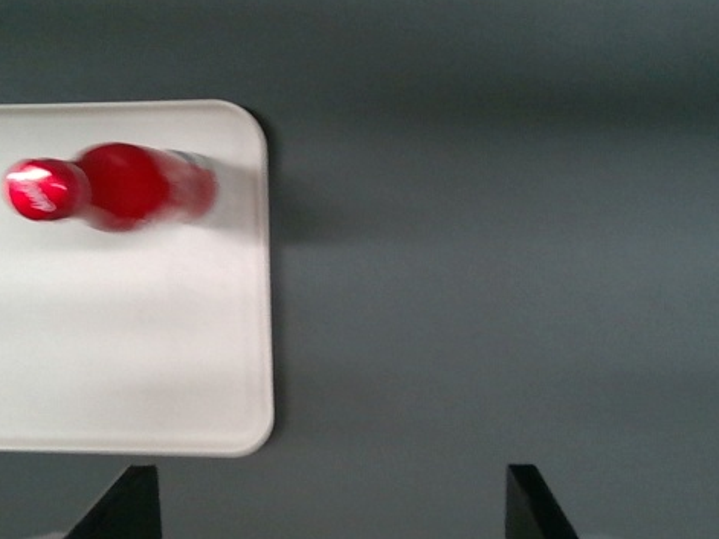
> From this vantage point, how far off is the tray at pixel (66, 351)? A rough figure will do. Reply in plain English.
About 0.46 m.
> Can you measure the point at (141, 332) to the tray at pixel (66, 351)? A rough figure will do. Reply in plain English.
About 0.06 m apart.
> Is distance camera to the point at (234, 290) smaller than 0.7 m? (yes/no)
yes
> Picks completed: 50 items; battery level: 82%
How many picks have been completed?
50 items
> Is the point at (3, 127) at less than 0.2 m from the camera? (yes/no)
no
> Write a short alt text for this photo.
A red bottle on a white tray, seen from above a gripper.
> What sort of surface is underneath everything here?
a plain dark grey surface
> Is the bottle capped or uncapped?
capped
